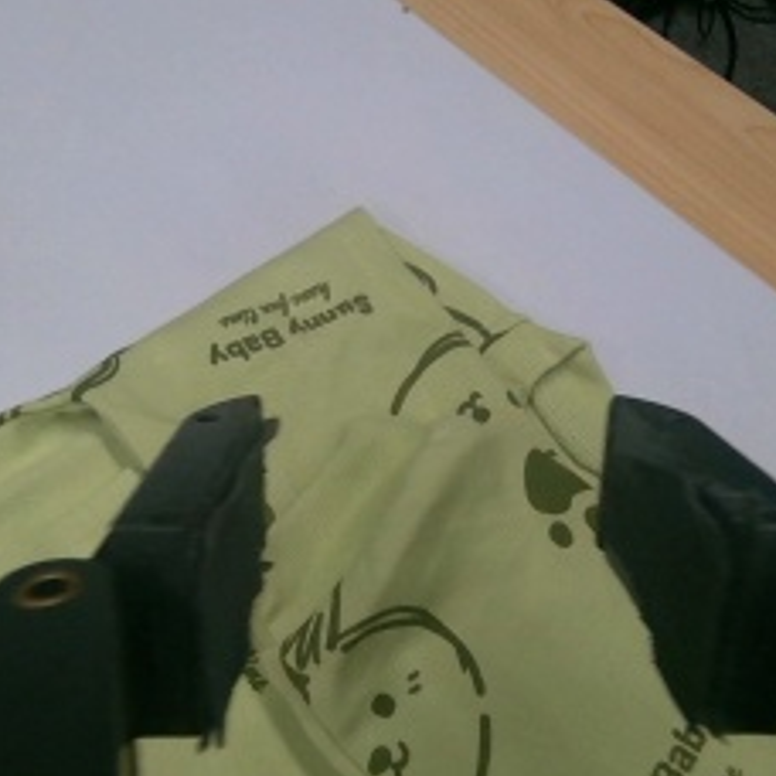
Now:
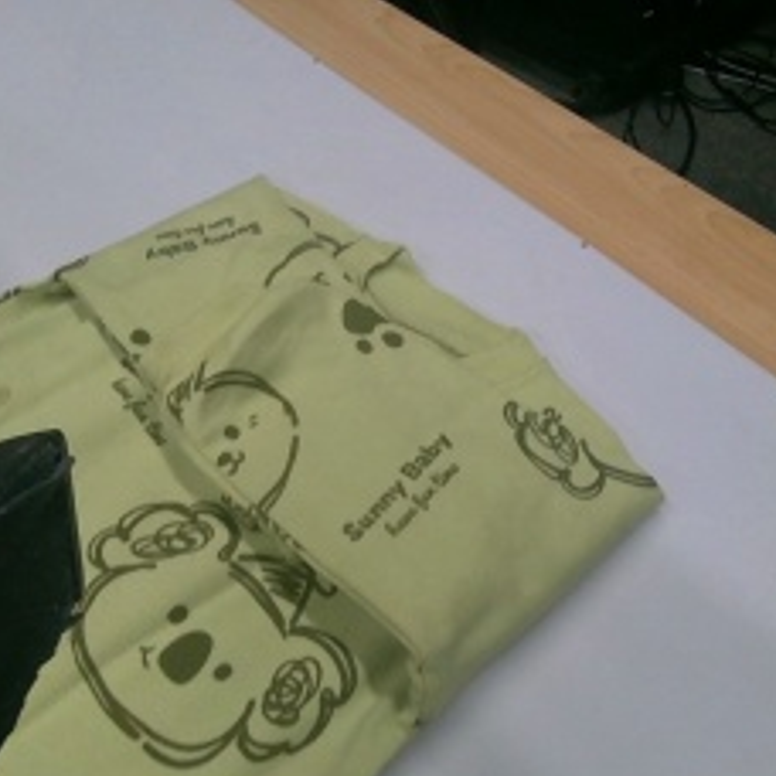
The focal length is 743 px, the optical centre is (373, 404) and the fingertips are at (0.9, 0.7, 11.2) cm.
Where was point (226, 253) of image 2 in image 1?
[327, 350]
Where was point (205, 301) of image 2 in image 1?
[315, 453]
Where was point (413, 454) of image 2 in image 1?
[665, 745]
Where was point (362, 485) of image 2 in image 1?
out of view
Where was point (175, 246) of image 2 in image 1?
[250, 339]
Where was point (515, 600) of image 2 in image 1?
out of view
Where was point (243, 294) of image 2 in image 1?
[373, 444]
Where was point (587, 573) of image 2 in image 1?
out of view
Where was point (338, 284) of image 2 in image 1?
[502, 412]
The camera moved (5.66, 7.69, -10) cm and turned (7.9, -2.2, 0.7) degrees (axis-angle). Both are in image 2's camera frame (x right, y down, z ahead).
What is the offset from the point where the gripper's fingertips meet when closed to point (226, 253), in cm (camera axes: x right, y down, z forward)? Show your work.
Same point in image 1: (327, 350)
Lens distortion: small
With the camera's turn undone = (327, 350) rotated by (-7.9, 2.2, -0.7) degrees = (356, 453)
Shift in y = 453 - 253 = 200 px
Pixels from centre = 453 - 404 = 49 px
Depth = (focal length × move down - pixels from centre × move ahead) / shift = (743 × 7.69 - 49 × (-10)) / 200 = (5713.67 - (-490)) / 200 = 6203.67 / 200 = 31.0 cm
Right of the camera = (x - centre x) × depth / focal length = (226 - 373) × 31.0 / 743 = -6.1 cm
Down from the camera = (y - centre y) × depth / focal length = (253 - 404) × 31.0 / 743 = -6.3 cm
From the fingertips = (right, down, depth) - fingertips = (-6.1, -6.3, 31.0) - (0.9, 0.7, 11.2) = (-7.0, -7.0, 19.8) cm
If I closed now, would that point be between the fingertips? no
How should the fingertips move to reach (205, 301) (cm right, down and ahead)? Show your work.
Same point in image 1: (315, 453)
Lens distortion: small
With the camera's turn undone = (315, 453) rotated by (-7.9, 2.2, -0.7) degrees = (344, 558)
Shift in y = 558 - 301 = 257 px
Pixels from centre = 558 - 404 = 154 px
Depth = (focal length × move down - pixels from centre × move ahead) / shift = (743 × 7.69 - 154 × (-10)) / 257 = (5713.67 - (-1540)) / 257 = 7253.67 / 257 = 28.2 cm
Right of the camera = (x - centre x) × depth / focal length = (205 - 373) × 28.2 / 743 = -6.4 cm
Down from the camera = (y - centre y) × depth / focal length = (301 - 404) × 28.2 / 743 = -3.9 cm
From the fingertips = (right, down, depth) - fingertips = (-6.4, -3.9, 28.2) - (0.9, 0.7, 11.2) = (-7.3, -4.6, 17.0) cm
If I closed now, would that point be between the fingertips? no
